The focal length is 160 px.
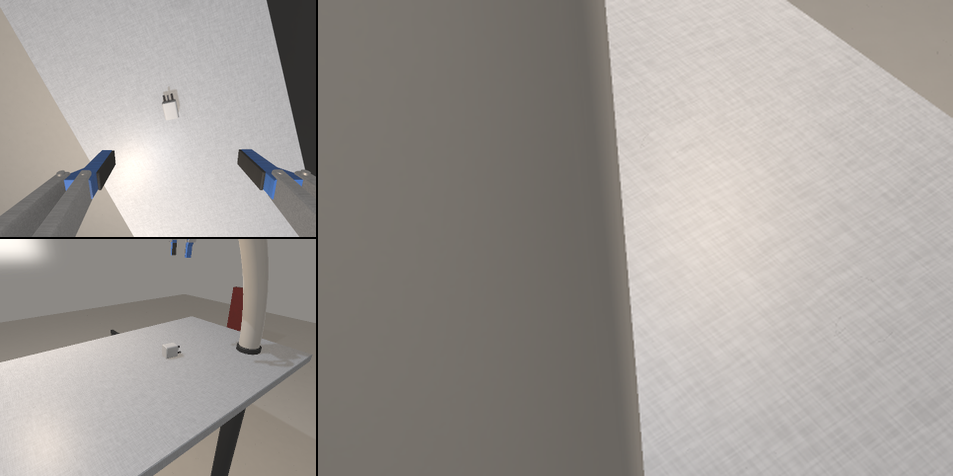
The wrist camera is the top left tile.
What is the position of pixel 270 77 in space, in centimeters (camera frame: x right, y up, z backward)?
(30.3, 10.9, -42.1)

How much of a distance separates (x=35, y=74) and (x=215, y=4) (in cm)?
161.1

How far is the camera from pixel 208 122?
0.464 meters

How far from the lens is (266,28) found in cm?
39.2

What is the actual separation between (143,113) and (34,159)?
5.803 feet

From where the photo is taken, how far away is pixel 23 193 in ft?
5.834

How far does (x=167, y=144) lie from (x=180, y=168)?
94 millimetres

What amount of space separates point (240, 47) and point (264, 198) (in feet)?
1.582

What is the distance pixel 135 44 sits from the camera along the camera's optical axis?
42.2cm

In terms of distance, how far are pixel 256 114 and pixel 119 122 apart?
0.401 metres

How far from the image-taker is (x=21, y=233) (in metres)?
0.072

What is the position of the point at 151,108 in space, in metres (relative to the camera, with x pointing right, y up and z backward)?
(-0.018, 0.028, -0.465)

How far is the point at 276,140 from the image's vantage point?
1.525 ft

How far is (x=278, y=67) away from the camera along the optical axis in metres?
0.413

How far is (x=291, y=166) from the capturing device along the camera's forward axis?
1.584 feet

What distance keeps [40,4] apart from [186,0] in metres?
0.375

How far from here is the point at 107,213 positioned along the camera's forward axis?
1778 mm

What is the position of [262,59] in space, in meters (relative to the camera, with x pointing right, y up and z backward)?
(0.274, 0.155, -0.411)
